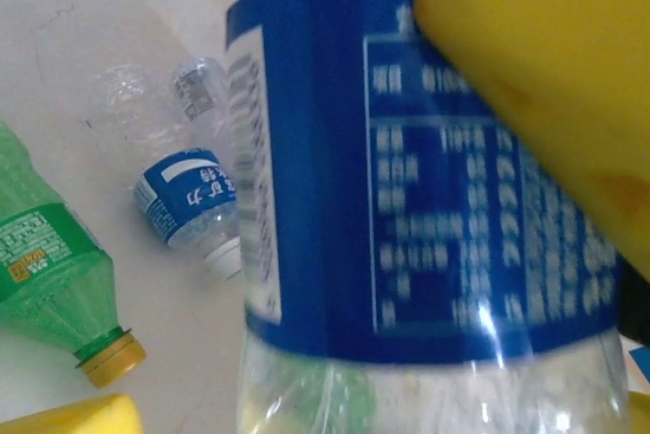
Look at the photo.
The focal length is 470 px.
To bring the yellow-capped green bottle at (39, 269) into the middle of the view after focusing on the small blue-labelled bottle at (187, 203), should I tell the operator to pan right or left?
left
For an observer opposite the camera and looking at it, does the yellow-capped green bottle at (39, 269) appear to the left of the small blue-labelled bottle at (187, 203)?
no
